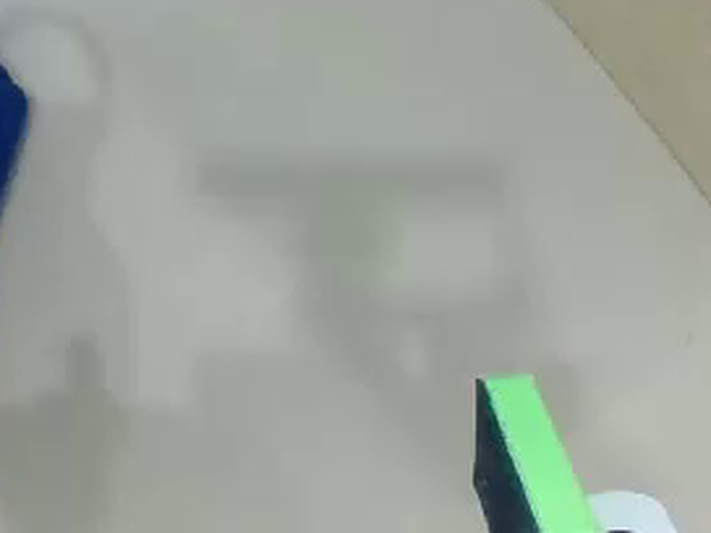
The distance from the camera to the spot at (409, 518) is 25.3 cm.
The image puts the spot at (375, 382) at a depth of 25.2 cm.
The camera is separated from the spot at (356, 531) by 25.3 cm.
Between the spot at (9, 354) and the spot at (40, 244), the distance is 3.2 cm.
